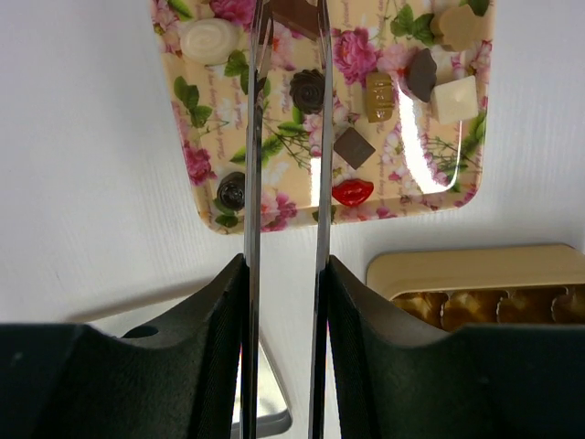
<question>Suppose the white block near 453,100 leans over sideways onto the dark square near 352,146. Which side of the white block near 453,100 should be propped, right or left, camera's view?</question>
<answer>left</answer>
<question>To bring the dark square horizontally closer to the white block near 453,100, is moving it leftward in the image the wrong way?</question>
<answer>yes</answer>
